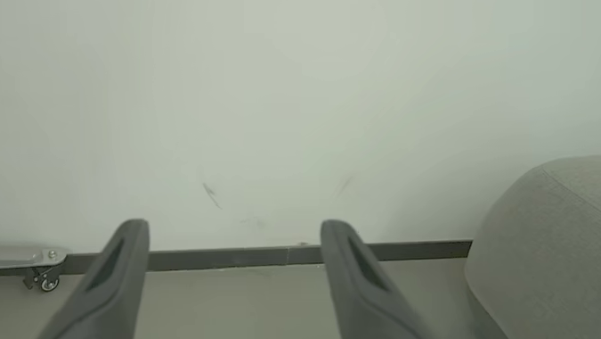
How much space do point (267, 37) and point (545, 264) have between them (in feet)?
1.692

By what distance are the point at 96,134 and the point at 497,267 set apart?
68.4 cm

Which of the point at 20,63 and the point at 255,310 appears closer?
the point at 20,63

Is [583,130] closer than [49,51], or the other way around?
[49,51]

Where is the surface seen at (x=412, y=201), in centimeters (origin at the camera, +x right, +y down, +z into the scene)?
(22.9, 6.6, 93.6)

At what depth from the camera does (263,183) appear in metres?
0.839

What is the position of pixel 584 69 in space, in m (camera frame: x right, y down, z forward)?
(0.526, -0.187, 0.869)

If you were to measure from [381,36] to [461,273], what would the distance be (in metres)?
0.541

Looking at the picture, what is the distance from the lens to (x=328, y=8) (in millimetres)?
711

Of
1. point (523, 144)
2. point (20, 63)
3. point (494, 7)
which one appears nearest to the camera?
point (20, 63)

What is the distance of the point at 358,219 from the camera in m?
0.930

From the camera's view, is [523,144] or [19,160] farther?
[523,144]

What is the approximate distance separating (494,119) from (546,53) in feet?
0.466

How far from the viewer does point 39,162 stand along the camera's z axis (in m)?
0.717

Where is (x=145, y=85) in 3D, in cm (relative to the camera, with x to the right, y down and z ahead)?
(-25.7, -14.0, 70.1)

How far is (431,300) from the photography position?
35.09 inches

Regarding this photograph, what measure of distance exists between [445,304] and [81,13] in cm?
83.4

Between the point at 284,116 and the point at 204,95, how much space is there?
14.7 cm

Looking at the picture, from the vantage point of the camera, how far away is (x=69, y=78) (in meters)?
0.665

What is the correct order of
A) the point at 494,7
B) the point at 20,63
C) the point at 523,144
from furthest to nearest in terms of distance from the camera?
1. the point at 523,144
2. the point at 494,7
3. the point at 20,63

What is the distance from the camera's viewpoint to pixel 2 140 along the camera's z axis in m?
0.684

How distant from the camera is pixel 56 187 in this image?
748 mm

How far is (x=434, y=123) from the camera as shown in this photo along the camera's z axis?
0.856 m
